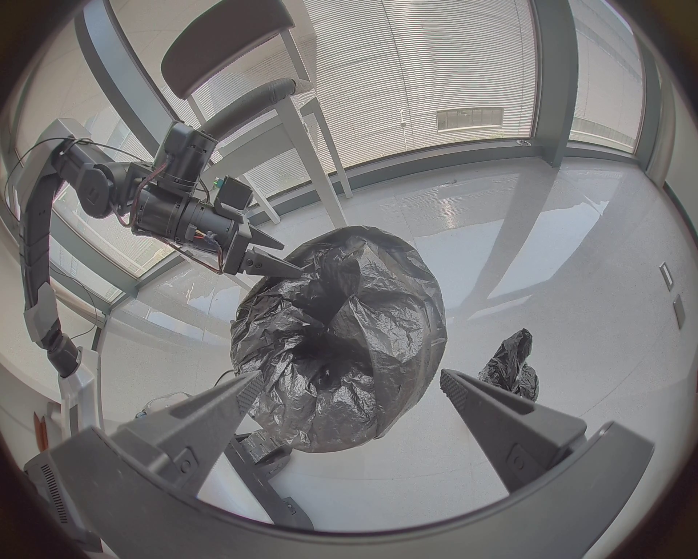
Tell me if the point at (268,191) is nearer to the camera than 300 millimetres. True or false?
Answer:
False
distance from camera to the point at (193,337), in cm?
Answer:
59.5 centimetres
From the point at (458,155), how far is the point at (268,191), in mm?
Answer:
826 millimetres
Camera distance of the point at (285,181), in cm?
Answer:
73.8 centimetres
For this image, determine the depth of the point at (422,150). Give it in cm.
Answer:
65.1 centimetres
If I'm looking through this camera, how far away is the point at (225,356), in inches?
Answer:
20.0 inches
